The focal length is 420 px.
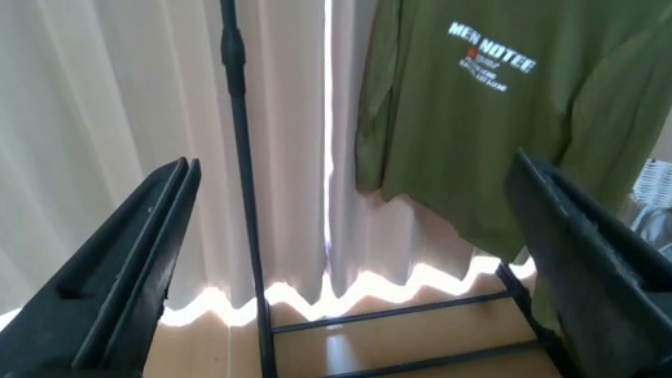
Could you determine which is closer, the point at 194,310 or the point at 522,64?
the point at 522,64

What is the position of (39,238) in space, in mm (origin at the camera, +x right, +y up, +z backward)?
(-686, -115, -933)

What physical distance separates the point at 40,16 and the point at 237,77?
352 mm

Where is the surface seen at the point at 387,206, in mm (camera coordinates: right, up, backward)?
(128, -43, -1065)

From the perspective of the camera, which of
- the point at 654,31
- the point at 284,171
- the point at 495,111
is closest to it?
the point at 654,31

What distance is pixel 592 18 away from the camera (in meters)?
0.55

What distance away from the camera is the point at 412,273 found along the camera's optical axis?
1252 mm

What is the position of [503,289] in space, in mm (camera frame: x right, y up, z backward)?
(498, -300, -1273)

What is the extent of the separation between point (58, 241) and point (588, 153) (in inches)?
42.25

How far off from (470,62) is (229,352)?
2.938 feet

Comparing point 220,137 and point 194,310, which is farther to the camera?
point 194,310

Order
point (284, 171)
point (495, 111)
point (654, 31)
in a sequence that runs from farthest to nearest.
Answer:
point (284, 171) > point (495, 111) > point (654, 31)

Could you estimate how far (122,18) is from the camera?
67.4cm

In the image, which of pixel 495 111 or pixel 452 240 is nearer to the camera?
pixel 495 111

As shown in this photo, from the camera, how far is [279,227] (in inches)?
41.82

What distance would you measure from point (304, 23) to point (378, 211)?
0.52 meters

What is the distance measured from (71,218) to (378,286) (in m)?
0.82

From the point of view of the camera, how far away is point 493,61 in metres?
0.67

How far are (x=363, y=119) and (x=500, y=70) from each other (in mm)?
291

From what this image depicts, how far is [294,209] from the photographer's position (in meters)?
1.02

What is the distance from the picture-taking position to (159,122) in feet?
2.65

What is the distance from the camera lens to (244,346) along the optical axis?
1.10 metres

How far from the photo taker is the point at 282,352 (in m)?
1.11
